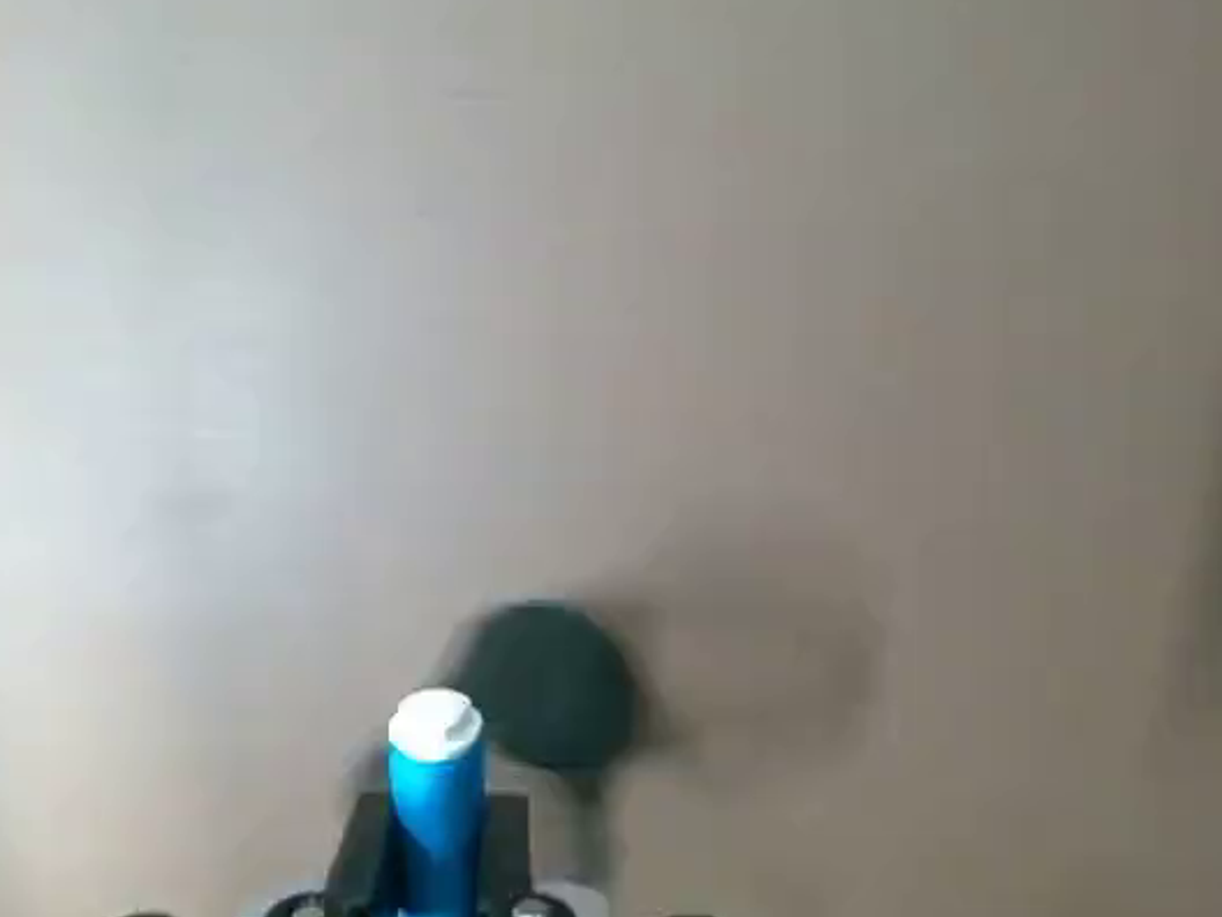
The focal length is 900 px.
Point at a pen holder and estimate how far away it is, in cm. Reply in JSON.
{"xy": [542, 688], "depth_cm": 34.7}
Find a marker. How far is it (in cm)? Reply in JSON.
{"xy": [438, 853], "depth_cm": 13.4}
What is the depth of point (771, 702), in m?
0.358
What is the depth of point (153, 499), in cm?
43.6
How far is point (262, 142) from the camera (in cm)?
35.5
